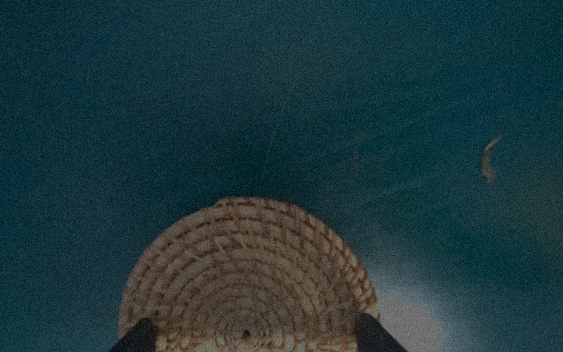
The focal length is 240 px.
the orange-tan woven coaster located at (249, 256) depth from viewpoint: 9 cm
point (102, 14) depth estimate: 8 cm
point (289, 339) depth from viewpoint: 9 cm
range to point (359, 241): 10 cm
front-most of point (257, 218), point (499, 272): point (257, 218)
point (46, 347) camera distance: 9 cm
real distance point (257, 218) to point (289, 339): 4 cm
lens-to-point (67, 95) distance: 8 cm
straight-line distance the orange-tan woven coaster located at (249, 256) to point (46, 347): 10 cm
